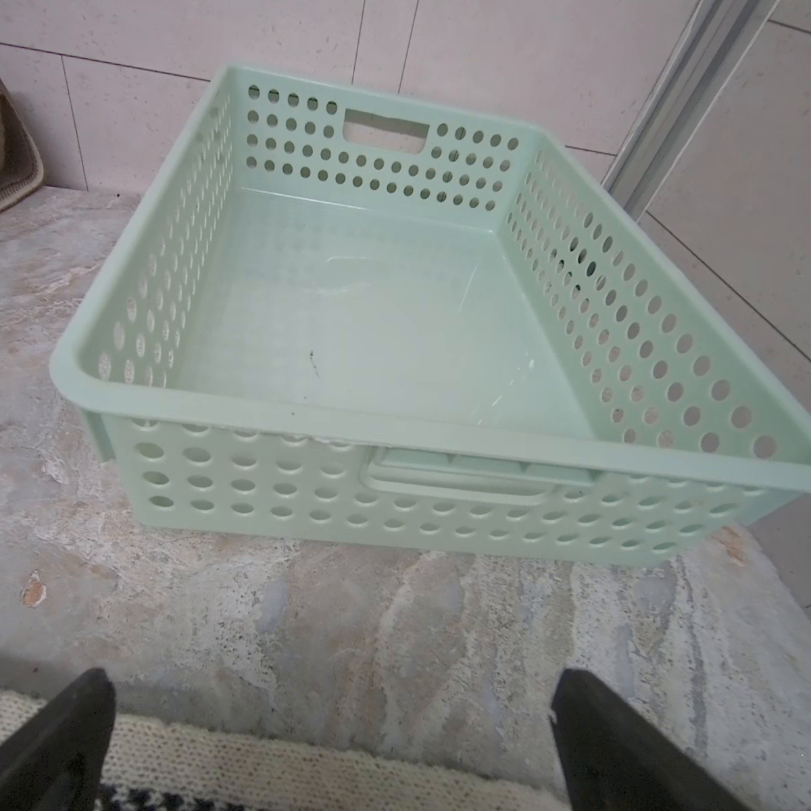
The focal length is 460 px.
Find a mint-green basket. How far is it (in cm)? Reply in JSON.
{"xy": [390, 345], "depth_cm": 28.3}
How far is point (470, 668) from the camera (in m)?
0.173
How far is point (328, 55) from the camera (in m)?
0.343
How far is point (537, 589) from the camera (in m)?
0.198
